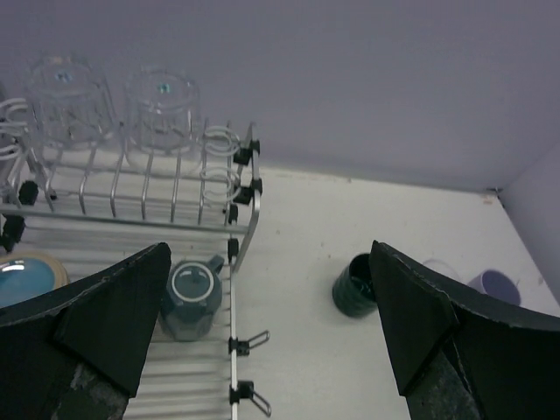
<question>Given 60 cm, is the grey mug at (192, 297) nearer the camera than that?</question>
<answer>yes</answer>
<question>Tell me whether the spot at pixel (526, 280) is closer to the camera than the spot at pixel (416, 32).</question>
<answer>no</answer>
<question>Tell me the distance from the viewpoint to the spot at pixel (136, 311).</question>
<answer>11.9 cm</answer>
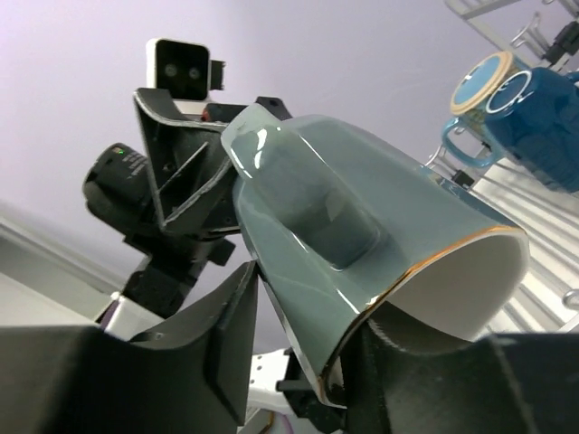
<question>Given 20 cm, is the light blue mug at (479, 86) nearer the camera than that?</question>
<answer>no</answer>
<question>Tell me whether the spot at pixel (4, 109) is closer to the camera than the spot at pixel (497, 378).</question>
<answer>no</answer>
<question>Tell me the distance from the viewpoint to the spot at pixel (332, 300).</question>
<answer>10.6 cm</answer>
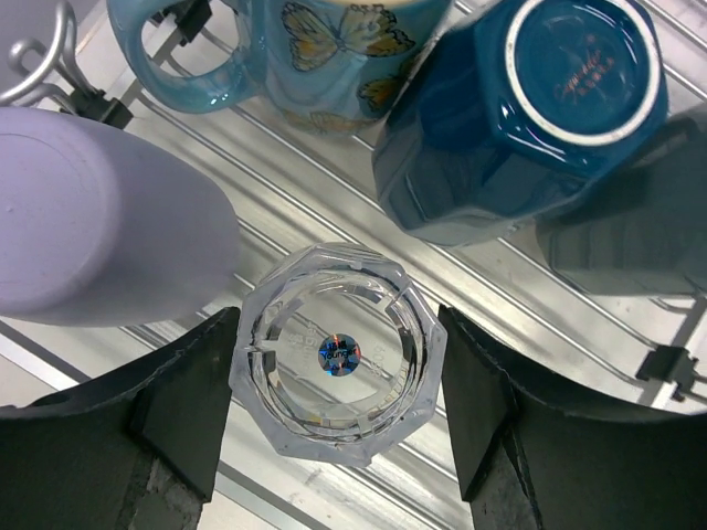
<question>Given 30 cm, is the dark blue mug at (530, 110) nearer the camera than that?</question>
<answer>yes</answer>
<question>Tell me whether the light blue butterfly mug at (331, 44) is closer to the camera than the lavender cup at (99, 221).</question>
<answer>no</answer>
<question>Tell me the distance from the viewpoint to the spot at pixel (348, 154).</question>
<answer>26.9 cm</answer>
